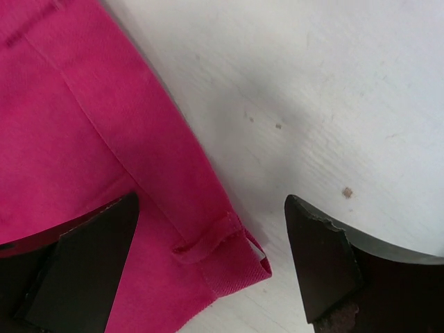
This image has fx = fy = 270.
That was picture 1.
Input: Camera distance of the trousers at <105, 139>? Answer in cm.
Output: 14 cm
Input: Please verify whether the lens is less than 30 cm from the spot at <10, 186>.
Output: yes
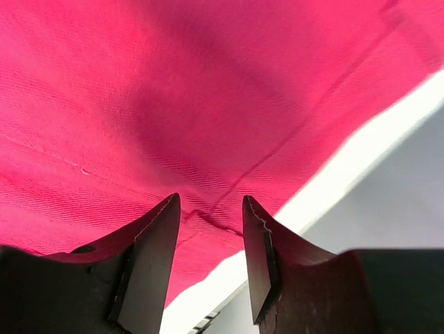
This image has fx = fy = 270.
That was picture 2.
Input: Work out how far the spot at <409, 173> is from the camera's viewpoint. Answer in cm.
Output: 18 cm
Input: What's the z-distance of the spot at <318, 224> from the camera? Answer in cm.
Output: 21 cm
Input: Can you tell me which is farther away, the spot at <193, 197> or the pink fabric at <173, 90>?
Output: the spot at <193, 197>
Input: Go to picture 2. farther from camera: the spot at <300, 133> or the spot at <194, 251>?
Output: the spot at <194, 251>
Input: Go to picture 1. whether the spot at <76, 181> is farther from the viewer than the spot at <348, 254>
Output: yes
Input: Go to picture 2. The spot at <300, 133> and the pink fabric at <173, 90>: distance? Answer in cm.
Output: 8 cm
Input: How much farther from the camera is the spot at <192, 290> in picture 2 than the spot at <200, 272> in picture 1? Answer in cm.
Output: 10 cm
